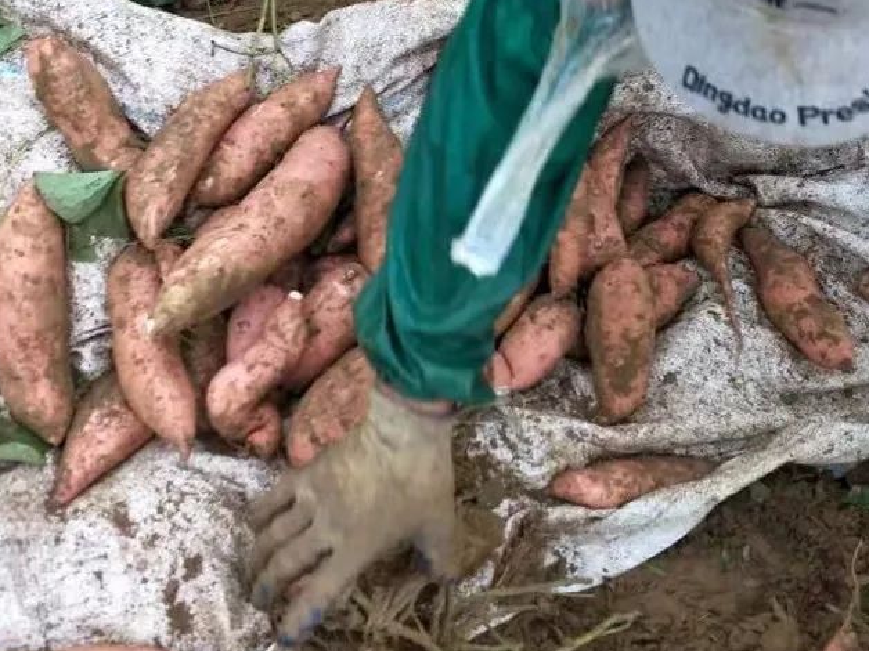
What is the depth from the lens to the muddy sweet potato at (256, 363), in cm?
205.7
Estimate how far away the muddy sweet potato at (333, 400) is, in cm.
203.5
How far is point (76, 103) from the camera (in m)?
2.328
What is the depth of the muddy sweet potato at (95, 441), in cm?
204.1
